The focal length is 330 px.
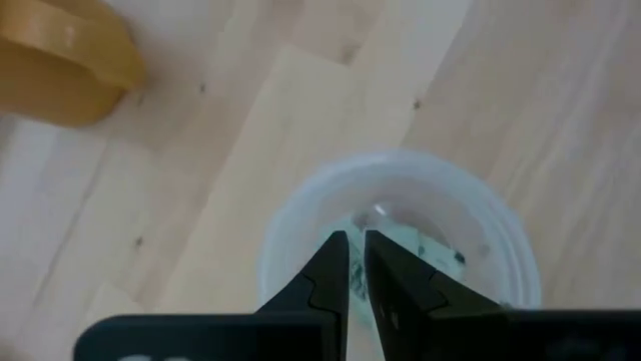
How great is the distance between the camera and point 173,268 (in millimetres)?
207

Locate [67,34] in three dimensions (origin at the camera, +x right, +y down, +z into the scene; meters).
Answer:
(-0.124, -0.072, 0.155)

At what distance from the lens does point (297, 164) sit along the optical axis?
0.191 metres

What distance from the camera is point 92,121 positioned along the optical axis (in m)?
0.227

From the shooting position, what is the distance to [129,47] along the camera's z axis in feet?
0.624

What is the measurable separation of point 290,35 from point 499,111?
12.8 centimetres

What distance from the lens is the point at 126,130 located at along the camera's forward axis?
0.739 ft

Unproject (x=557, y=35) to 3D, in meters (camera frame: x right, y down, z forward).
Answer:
(0.118, -0.075, 0.162)

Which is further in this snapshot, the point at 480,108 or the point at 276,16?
the point at 276,16

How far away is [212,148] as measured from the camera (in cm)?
20.7

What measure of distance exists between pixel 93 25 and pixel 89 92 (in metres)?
0.054

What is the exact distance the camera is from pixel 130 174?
221 millimetres

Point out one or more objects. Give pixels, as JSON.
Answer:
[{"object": "clear round bin", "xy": [300, 216]}]

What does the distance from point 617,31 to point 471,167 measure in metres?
0.094

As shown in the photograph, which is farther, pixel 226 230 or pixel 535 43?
pixel 226 230

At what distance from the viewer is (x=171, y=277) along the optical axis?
0.207 meters

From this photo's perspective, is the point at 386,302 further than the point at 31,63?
No

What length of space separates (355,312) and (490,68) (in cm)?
14.5
